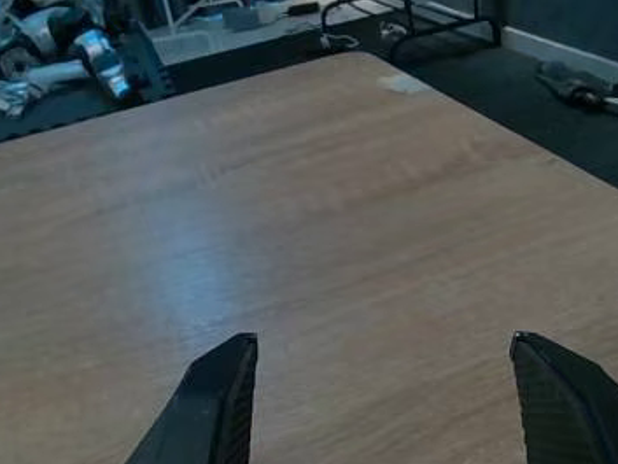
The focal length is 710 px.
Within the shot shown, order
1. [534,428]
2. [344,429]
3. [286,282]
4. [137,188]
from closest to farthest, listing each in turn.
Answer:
[534,428]
[344,429]
[286,282]
[137,188]

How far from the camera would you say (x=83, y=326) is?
1.129ft

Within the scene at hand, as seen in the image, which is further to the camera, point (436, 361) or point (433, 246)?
point (433, 246)

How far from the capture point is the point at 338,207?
0.41 metres

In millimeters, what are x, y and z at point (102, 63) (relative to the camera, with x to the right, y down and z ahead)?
(-476, -387, 1664)

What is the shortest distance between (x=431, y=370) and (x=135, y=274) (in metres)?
0.18

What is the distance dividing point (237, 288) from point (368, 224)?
0.270ft

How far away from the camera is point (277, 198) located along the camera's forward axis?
1.439ft

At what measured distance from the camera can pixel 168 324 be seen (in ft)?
1.09

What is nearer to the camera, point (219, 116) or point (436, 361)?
point (436, 361)

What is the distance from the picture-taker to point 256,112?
59.3cm

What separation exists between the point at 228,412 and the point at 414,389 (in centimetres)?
18.7

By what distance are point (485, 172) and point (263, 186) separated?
0.14 meters

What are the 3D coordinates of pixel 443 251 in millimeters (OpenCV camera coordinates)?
(66, 10, 348)

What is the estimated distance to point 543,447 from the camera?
96mm

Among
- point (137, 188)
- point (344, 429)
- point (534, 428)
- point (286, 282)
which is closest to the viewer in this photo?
point (534, 428)

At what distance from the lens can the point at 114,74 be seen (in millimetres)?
1610

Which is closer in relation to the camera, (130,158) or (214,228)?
(214,228)

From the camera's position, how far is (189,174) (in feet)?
1.63

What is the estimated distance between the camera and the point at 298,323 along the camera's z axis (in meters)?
0.32

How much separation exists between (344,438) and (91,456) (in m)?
0.10

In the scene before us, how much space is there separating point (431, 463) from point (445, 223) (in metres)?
0.17

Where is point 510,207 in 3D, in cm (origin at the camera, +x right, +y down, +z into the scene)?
(10.6, -1.2, 37.4)
